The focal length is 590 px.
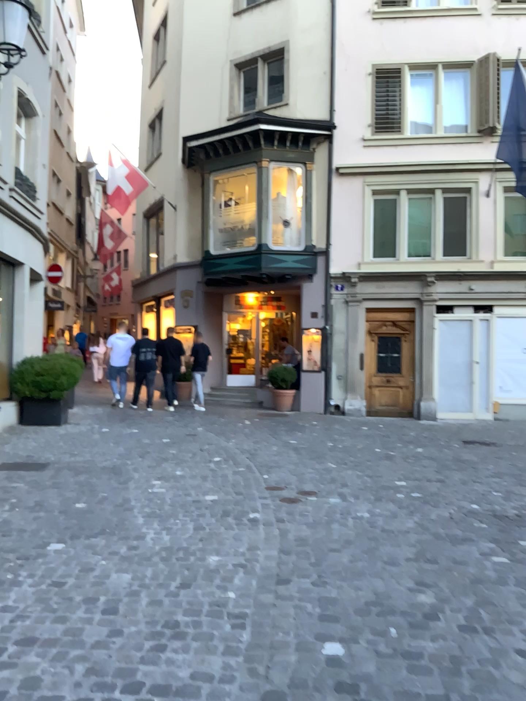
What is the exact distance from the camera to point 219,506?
196 inches

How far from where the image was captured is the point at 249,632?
2.72 m

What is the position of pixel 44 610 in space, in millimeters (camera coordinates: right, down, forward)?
(-1068, 1313, 2898)

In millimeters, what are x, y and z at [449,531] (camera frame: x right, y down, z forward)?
(1370, 1378, 4324)

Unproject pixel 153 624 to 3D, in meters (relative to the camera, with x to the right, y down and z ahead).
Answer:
(-0.51, 1.32, 2.77)

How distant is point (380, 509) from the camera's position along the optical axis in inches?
195

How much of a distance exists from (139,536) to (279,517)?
45.8 inches

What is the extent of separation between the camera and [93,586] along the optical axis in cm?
320

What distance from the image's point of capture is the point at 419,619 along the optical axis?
9.42 ft

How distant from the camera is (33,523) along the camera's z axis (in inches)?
171

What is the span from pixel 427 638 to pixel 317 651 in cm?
52

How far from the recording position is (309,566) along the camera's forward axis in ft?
11.8

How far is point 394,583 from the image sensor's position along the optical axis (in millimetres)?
3330

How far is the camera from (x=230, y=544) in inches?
157
